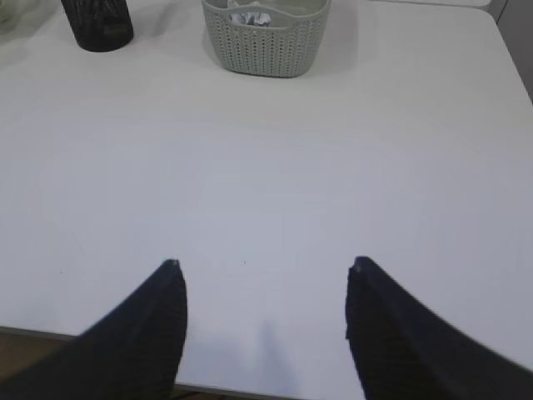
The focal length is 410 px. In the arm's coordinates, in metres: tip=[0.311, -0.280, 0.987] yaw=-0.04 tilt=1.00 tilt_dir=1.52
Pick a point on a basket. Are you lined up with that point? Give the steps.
Basket: pixel (265, 35)
Where the gripper would land if lowered straight down: (255, 381)
Error right in the picture ≈ 0.011 m
Error up in the picture ≈ 0.360 m
Picture right, in the arm's axes = (cos(yaw), sin(yaw)) = (cos(-0.04), sin(-0.04)) = (0.999, -0.040)
Picture up, in the arm's axes = (-sin(yaw), cos(yaw)) = (0.040, 0.999)
Move = error right × picture right + error up × picture up = 0.011 × (0.999, -0.040) + 0.360 × (0.040, 0.999) = (0.025, 0.359) m
Goal = tip + move = (0.311, -0.280) + (0.025, 0.359) = (0.336, 0.079) m
Distance to move = √(0.025² + 0.359²) = 0.360 m
Lined up (within 0.02 m)? 0.360 ≥ 0.02, so no
